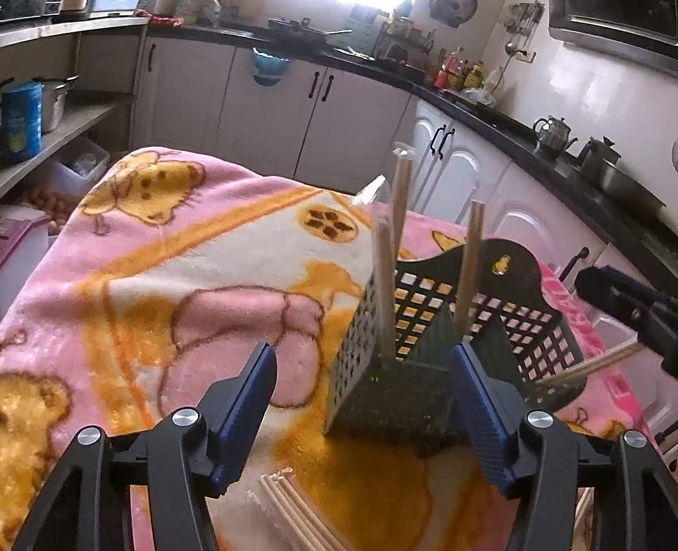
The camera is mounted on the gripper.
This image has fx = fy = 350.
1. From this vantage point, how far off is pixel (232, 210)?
0.444 m, roughly.
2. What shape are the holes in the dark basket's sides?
The holes are roughly square or diamond-shaped, arranged in a grid.
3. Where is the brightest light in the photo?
The brightest light is a glare at the top of the photo, above the kitchen counter.
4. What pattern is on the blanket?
It has cartoon animal designs, including yellow bears.
